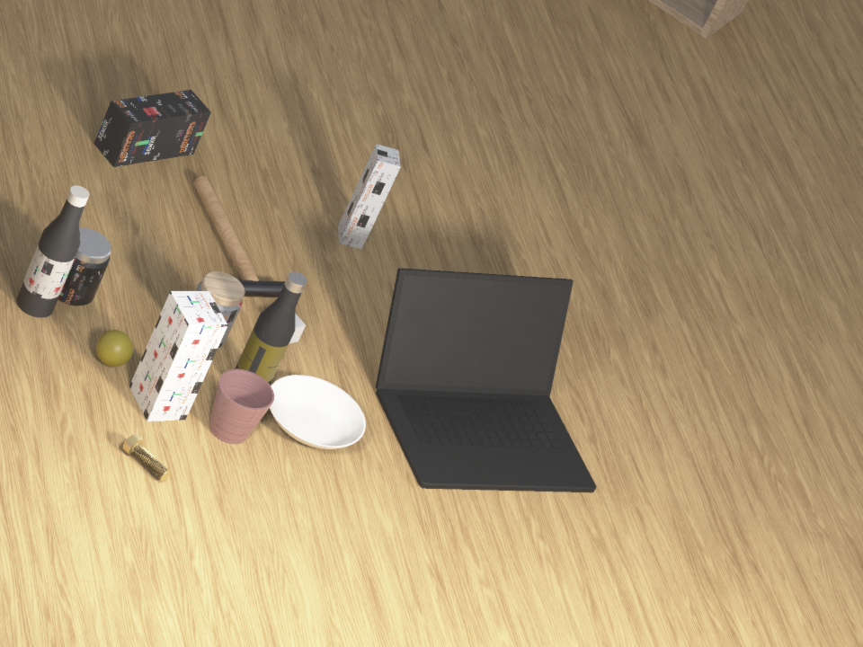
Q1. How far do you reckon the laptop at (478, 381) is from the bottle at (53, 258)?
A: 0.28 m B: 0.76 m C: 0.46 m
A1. B

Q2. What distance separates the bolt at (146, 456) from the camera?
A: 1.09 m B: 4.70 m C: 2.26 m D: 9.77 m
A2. B

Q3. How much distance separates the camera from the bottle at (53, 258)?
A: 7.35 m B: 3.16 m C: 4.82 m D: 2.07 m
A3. C

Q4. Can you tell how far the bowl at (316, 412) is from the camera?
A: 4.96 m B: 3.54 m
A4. A

